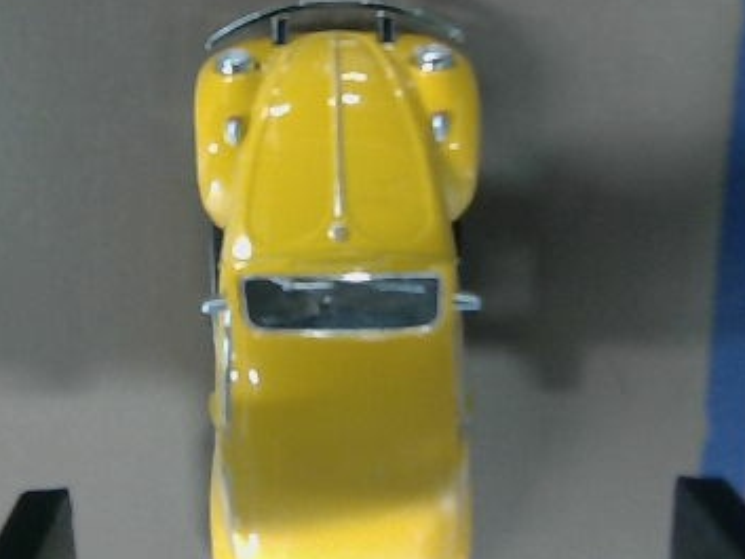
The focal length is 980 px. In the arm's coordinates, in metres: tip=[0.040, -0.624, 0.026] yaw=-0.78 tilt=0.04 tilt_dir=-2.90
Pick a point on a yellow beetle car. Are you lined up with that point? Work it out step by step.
Yellow beetle car: pixel (336, 104)
Where the gripper would land: (364, 512)
Error right in the image ≈ -0.004 m
Error up in the image ≈ 0.066 m
Image right, in the arm's axes = (cos(yaw), sin(yaw)) = (cos(-0.78), sin(-0.78)) = (0.711, -0.703)
Image up, in the arm's axes = (-sin(yaw), cos(yaw)) = (0.703, 0.711)
Move = error right · image right + error up · image up = -0.004 · (0.711, -0.703) + 0.066 · (0.703, 0.711) = (0.044, 0.050) m
Target = tip + move = (0.040, -0.624) + (0.044, 0.050) = (0.084, -0.574) m
Distance to move = √(0.044² + 0.050²) = 0.067 m
Lined up (within 0.02 m)? 0.067 ≥ 0.02, so no
